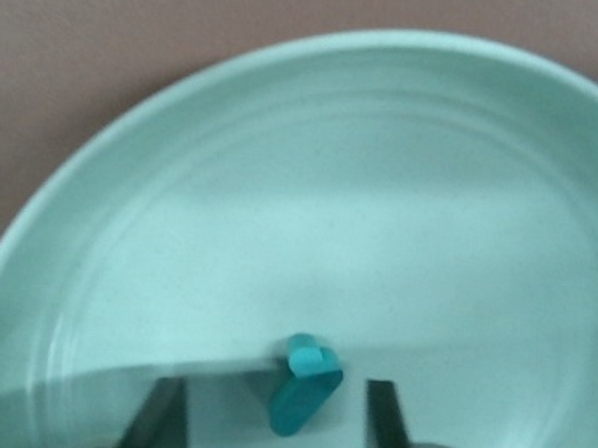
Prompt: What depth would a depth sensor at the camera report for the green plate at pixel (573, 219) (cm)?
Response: 16.0 cm.

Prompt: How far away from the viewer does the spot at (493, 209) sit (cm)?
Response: 16.0 cm.

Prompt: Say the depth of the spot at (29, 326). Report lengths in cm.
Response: 14.7 cm.

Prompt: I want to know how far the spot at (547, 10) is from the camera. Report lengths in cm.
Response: 15.2 cm.

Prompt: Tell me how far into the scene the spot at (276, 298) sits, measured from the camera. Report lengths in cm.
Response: 16.3 cm.

